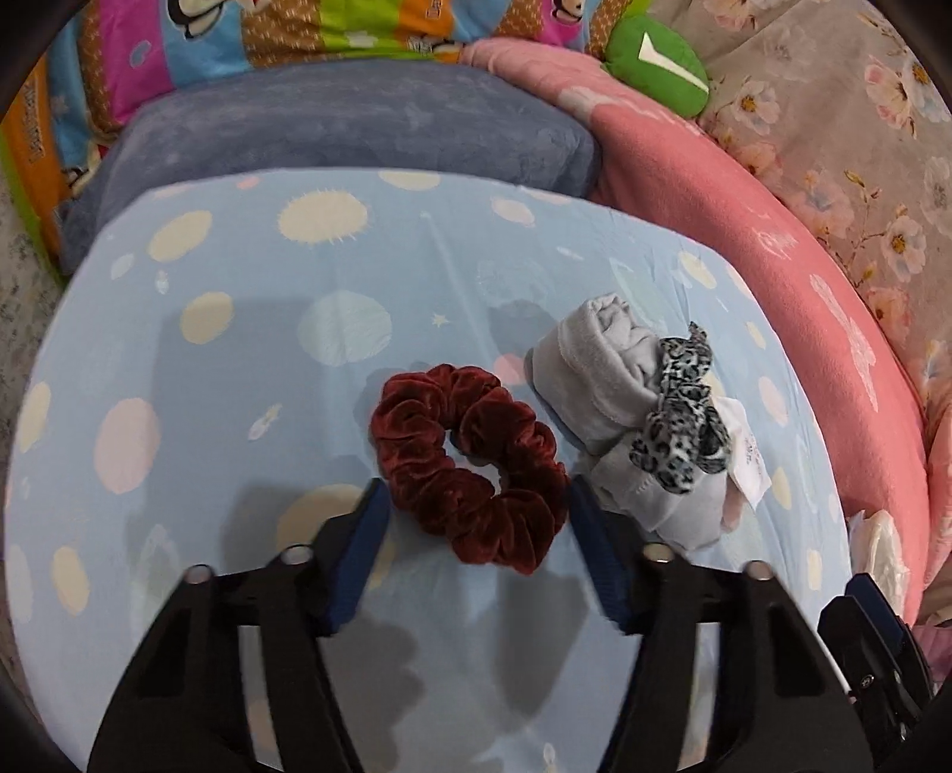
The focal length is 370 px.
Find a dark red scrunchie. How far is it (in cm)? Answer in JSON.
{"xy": [510, 527], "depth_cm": 11.9}
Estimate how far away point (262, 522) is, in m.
0.12
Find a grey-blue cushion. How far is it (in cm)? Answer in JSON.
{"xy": [434, 116], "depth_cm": 36.0}
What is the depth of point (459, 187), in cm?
25.5
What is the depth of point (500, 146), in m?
0.41
